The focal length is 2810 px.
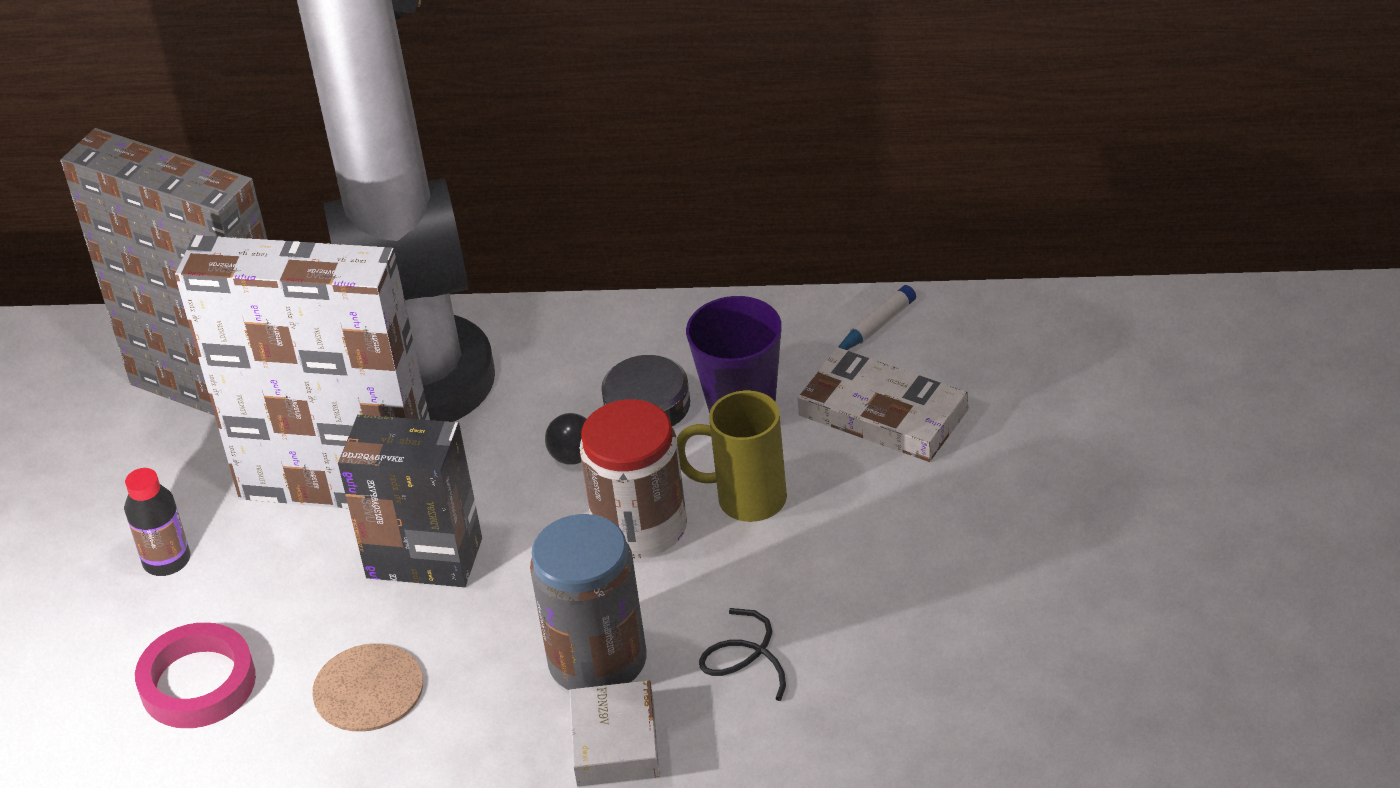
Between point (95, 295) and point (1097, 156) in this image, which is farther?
point (95, 295)

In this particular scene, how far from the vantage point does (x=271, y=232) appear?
321.1cm

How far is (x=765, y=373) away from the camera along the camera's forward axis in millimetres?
2675

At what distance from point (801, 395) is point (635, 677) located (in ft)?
1.202

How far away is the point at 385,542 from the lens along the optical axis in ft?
8.498

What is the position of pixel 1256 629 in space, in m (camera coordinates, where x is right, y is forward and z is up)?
(0.494, 2.496, -0.209)

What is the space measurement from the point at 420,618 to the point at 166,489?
0.270 metres

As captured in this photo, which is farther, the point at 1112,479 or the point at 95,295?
the point at 95,295

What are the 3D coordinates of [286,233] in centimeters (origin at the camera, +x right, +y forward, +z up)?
(-47.2, 321.1, 18.3)

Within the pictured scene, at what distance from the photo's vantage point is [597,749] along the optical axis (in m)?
2.425

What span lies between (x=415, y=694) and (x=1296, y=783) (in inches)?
30.52

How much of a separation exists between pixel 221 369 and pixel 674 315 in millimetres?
497

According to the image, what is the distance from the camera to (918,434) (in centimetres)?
267.2

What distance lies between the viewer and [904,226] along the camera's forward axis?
3153 mm

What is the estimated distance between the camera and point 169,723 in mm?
2519

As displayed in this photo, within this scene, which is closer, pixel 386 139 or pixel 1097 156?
pixel 386 139

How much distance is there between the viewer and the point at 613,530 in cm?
244.2
